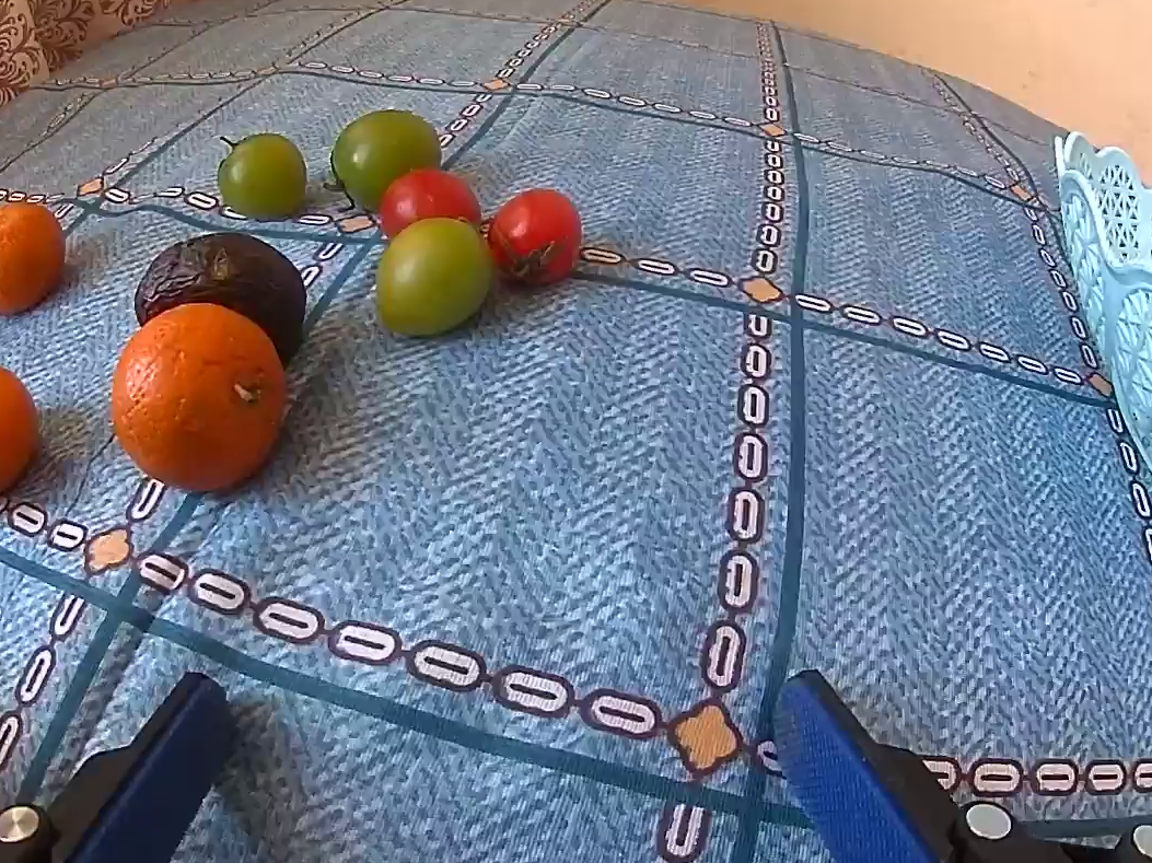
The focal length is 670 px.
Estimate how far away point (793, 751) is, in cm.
9.7
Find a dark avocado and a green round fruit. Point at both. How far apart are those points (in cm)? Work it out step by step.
Dark avocado: pixel (231, 268), depth ≈ 13.4 cm
Green round fruit: pixel (432, 282), depth ≈ 15.1 cm
Offset across the image ≈ 4.3 cm
Depth offset = 15.1 − 13.4 = 1.7 cm
Straight-line distance = √(offset across the image² + depth offset²) = √(4.3² + 1.7²) = 4.6 cm
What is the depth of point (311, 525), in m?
0.13
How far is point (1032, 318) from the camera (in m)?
0.17
